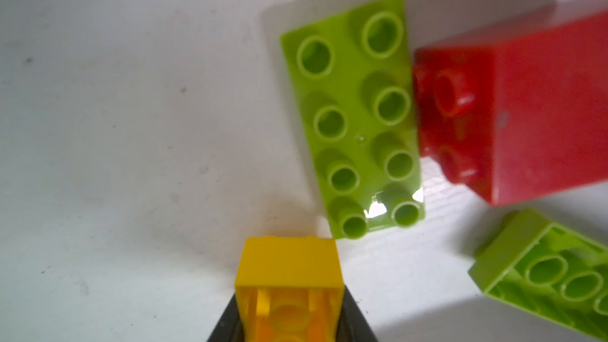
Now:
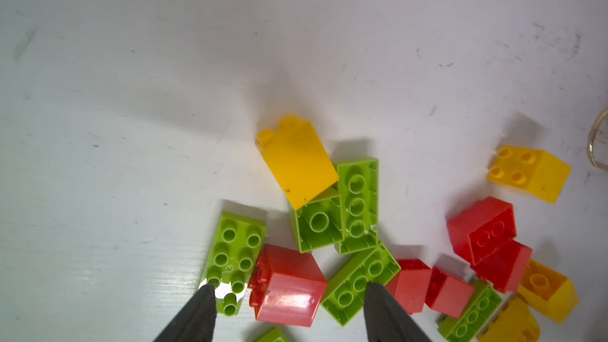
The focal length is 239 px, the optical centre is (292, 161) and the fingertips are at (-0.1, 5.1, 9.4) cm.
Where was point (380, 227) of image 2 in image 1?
out of view
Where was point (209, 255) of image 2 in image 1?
[302, 127]
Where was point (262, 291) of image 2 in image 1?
[470, 134]
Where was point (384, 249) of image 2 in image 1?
out of view
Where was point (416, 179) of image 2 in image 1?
out of view
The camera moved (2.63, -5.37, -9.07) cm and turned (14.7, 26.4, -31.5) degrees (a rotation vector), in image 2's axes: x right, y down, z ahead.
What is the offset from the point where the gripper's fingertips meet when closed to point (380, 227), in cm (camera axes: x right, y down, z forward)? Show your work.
In image 1: out of view, so can't triangulate
Estimated depth ≈ 19.5 cm
Right of the camera ≈ 7.2 cm
Down from the camera ≈ 5.0 cm
From the fingertips = (right, down, depth) − fingertips = (7.2, 5.0, 19.5) − (-0.1, 5.1, 9.4) = (7.3, -0.1, 10.1) cm
Between the fingers? no
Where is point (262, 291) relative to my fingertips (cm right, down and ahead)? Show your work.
In image 1: (470, 134)
Lens distortion: small
Corrected for the turn = (470, 134) rotated by (-14.7, -26.4, 31.5) degrees = (318, 249)
Disparity in x = 318 − 262 = 56 px
Pixels from centre = 318 − 292 = 26 px
Depth = (focal length × move right − pixels from centre × move ahead) / disparity = (239 × 2.63 − 26 × (-9.07)) / 56 = (628.57 − (-235.82)) / 56 = 864.39 / 56 = 15.4 cm
Right of the camera ≈ -1.9 cm
Down from the camera ≈ 7.8 cm
From the fingertips = (right, down, depth) − fingertips = (-1.9, 7.8, 15.4) − (-0.1, 5.1, 9.4) = (-1.8, 2.7, 6.0) cm
Between the fingers? no
